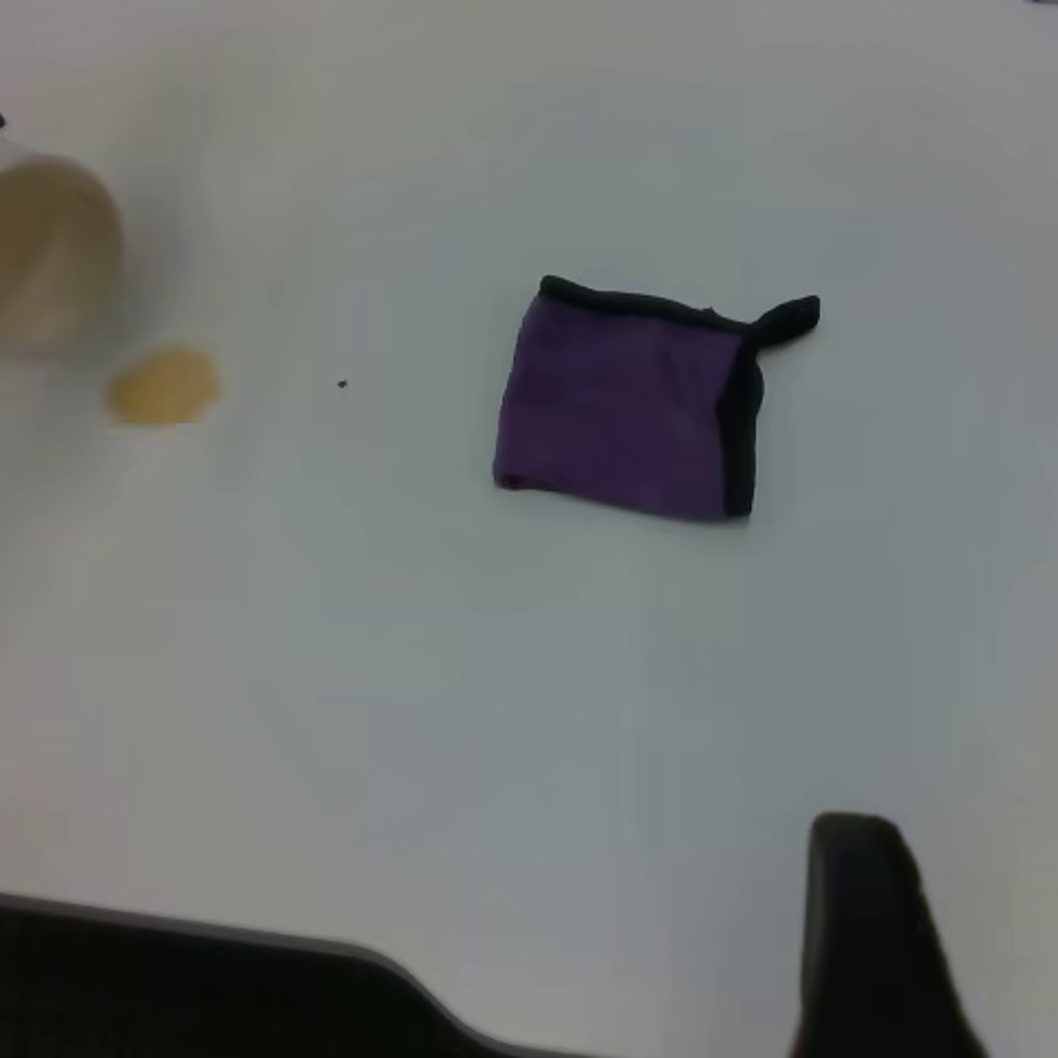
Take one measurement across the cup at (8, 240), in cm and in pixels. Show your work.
Real size: about 9.1 cm
Endpoints: (8, 142), (8, 353)
Size in pixels = 353 - 142 = 211 px
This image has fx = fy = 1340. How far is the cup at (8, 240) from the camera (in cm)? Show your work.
Depth = focal length * real size / size in pixels = 1340 * 9.1 / 211 = 57.8 cm
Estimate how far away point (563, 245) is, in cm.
64.8
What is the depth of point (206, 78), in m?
0.71
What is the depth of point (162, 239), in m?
0.64
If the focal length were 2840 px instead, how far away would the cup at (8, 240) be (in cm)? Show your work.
Depth = focal length * real size / size in pixels = 2840 * 9.1 / 211 = 122.5 cm
